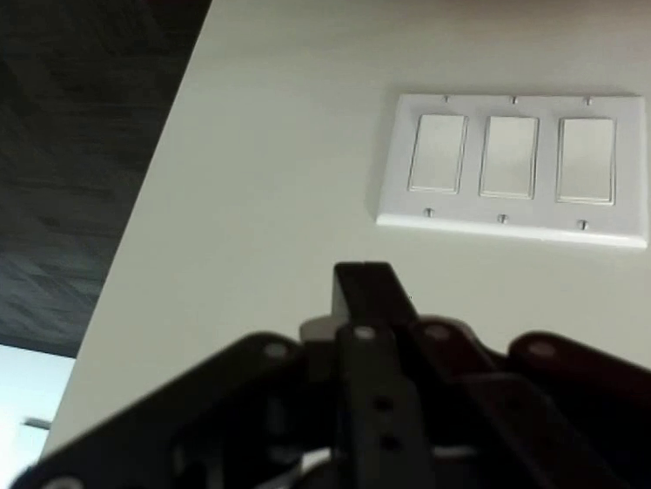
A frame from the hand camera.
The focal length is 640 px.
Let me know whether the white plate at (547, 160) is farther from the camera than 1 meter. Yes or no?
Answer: No.
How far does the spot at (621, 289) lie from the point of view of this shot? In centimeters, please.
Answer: 40.4 centimeters.
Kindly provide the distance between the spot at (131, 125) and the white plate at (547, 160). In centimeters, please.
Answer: 216.5 centimeters.
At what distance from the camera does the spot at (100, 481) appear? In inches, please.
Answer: 3.4 inches.
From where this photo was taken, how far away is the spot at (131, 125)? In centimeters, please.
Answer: 237.6 centimeters.
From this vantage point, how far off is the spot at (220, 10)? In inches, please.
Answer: 22.5 inches.
